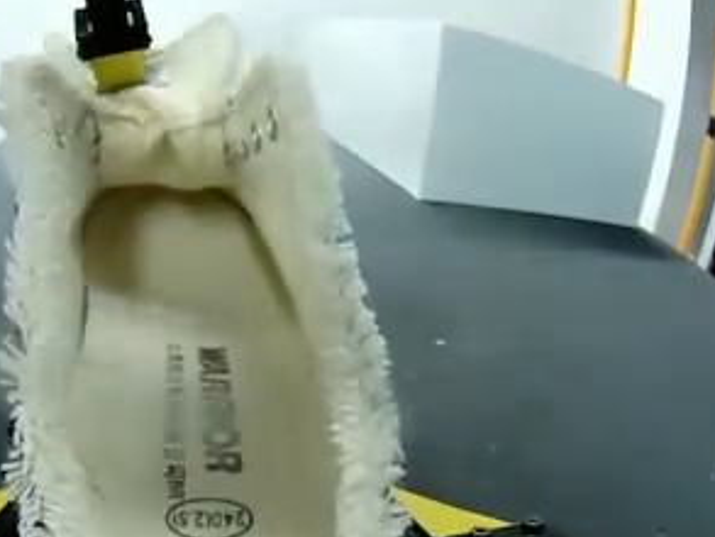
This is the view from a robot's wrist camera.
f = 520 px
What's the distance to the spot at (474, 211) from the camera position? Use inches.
It's about 16.4 in away.
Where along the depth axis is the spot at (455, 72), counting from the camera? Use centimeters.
It's roughly 37.7 cm from the lens.
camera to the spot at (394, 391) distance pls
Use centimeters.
That's 18.1 cm.
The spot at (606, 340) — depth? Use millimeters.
253 mm, roughly.
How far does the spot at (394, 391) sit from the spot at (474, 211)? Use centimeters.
That's roughly 26.7 cm.
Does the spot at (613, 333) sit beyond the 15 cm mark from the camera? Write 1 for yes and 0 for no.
1
